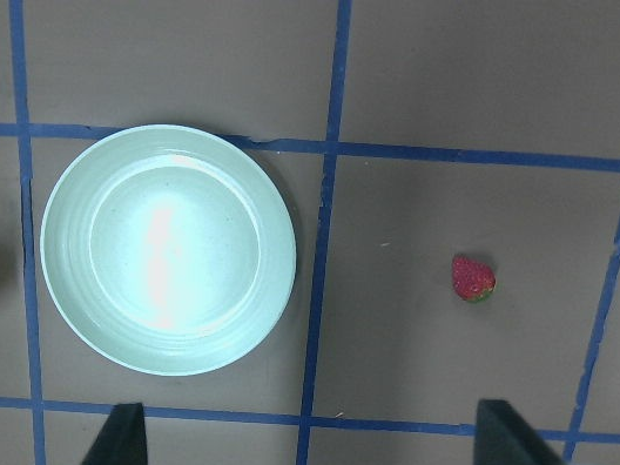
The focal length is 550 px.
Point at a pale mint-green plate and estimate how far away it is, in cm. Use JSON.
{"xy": [168, 243], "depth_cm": 43.5}
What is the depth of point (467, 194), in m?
0.430
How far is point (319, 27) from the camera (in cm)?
39.8
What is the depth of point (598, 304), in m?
0.454
